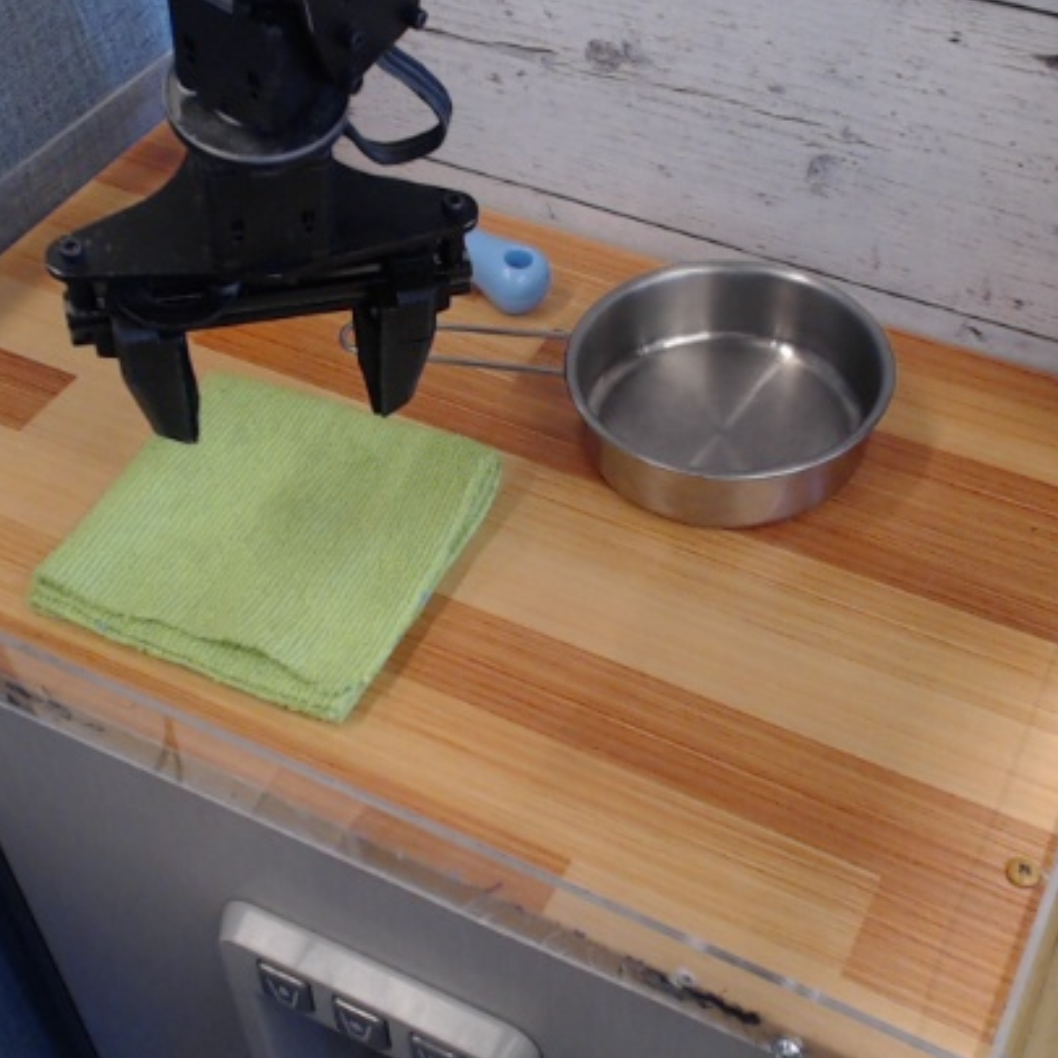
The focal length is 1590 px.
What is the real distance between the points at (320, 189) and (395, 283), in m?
0.042
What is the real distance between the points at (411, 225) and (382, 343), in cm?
3.5
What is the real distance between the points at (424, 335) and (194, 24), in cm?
11.0
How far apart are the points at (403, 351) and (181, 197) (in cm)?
6.8
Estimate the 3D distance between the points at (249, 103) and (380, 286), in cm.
7.6
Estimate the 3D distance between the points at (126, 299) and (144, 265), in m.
0.012
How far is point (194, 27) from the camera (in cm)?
32.4
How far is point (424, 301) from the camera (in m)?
0.399
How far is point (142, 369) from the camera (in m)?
0.390
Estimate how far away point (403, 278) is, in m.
0.398
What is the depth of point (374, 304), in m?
0.401
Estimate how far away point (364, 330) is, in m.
0.438
